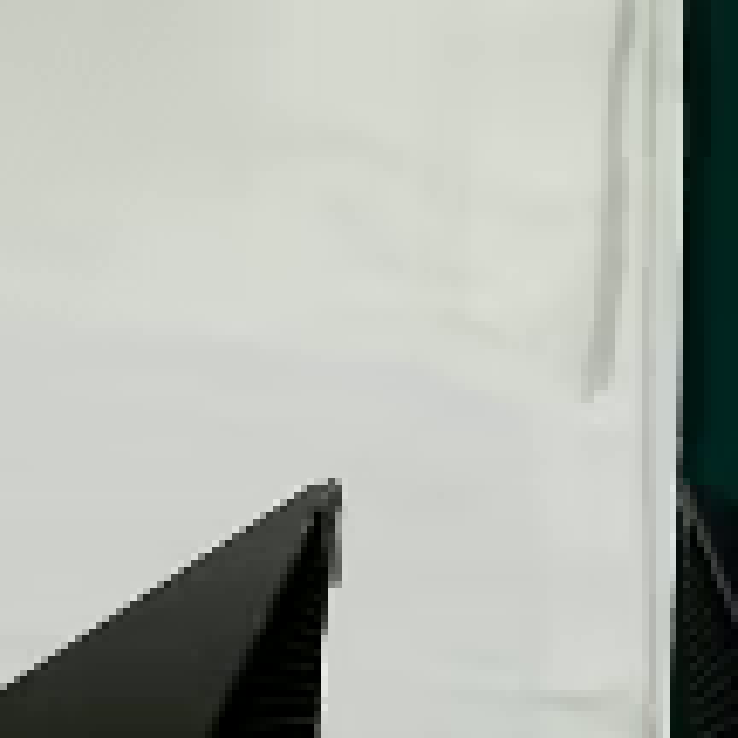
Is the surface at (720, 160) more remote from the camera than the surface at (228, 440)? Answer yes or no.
No

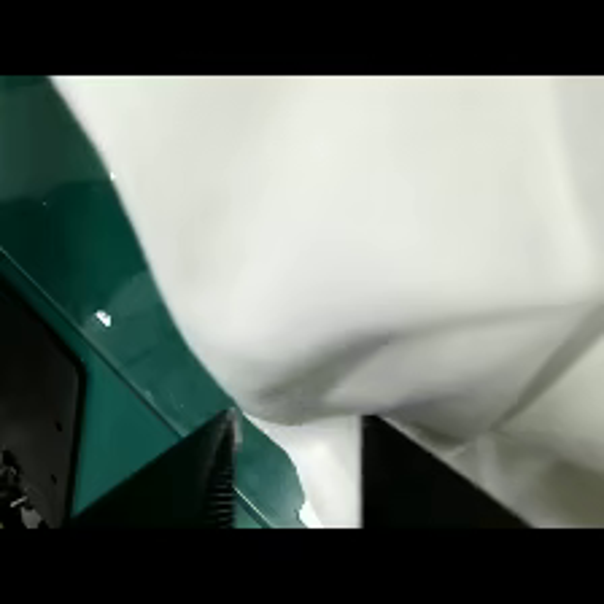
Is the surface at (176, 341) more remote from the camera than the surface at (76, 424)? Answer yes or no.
No

